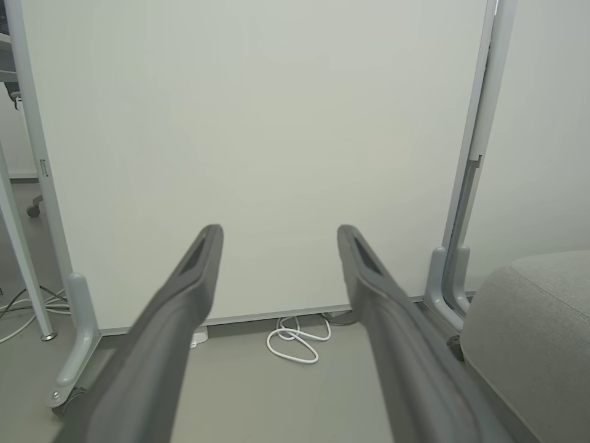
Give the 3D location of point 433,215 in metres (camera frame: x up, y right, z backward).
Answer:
(0.018, 0.383, -0.833)

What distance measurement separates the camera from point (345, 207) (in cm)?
77.4

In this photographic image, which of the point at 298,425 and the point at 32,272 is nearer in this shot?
the point at 298,425

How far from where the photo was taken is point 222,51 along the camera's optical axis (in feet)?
1.947

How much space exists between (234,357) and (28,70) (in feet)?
2.571

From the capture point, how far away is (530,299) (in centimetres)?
51.7

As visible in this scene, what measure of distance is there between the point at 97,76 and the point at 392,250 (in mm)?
810

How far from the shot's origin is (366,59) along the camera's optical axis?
652 millimetres

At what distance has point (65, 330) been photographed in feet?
2.847

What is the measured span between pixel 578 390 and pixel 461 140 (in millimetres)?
570

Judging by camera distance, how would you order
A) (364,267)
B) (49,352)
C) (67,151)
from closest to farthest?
1. (364,267)
2. (67,151)
3. (49,352)

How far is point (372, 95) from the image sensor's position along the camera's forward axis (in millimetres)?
683

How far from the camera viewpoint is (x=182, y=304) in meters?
0.075

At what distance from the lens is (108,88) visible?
0.578 metres

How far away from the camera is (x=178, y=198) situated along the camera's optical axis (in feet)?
2.239

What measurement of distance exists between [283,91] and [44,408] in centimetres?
87.5

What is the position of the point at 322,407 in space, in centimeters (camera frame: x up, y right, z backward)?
(-41.1, 6.1, -66.8)

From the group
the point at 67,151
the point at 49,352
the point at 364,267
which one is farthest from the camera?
the point at 49,352

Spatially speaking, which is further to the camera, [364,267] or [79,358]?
[79,358]

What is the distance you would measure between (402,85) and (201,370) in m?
0.845

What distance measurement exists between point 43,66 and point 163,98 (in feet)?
0.747

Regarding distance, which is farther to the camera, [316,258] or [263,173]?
[316,258]

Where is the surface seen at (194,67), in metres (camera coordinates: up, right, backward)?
(0.314, -0.204, -0.594)
